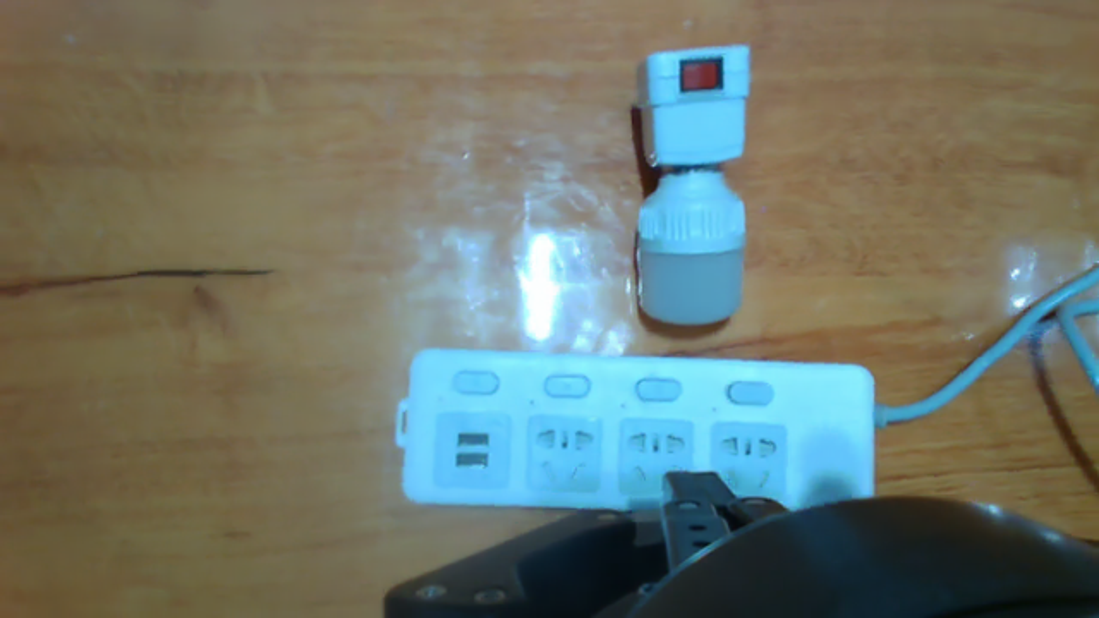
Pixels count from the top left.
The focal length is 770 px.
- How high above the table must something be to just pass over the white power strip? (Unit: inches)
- 1.3in
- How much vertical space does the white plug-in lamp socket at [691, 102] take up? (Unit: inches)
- 3.1in
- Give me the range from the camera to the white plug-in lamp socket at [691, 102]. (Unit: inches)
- 12.9in
